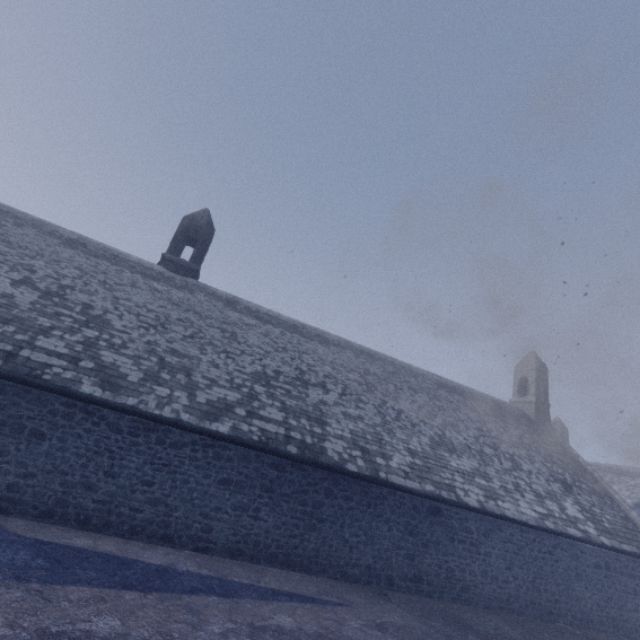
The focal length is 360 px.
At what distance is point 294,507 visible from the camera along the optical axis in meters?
10.6

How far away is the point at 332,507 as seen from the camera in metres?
11.0

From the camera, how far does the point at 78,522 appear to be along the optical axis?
8.67 meters

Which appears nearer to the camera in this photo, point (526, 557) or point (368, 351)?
point (526, 557)

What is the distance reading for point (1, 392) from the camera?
8.64 metres

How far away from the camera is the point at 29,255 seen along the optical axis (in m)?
13.1

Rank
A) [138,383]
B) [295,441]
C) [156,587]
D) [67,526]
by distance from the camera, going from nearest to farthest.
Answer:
[156,587] → [67,526] → [138,383] → [295,441]

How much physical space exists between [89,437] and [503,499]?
46.2 ft

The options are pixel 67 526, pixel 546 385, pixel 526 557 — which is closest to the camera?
pixel 67 526

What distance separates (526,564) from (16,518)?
50.9 feet

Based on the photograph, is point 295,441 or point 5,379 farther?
point 295,441

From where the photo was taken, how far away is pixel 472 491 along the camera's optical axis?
43.8 feet

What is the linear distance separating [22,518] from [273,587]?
597 cm

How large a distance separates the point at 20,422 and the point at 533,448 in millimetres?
21233

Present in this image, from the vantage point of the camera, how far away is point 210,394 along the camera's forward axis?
1126 centimetres

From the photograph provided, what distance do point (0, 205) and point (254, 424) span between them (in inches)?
572

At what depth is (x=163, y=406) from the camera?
9.95 m

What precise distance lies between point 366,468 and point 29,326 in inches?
425

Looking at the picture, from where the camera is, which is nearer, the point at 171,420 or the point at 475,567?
the point at 171,420

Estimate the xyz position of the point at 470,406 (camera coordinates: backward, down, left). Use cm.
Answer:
(-1979, 470, -811)

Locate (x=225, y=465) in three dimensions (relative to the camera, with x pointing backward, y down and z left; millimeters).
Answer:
(-10147, 4049, 2639)

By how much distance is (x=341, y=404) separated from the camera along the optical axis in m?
14.2

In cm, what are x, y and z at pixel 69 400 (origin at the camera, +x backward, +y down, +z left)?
(-913, 203, 634)
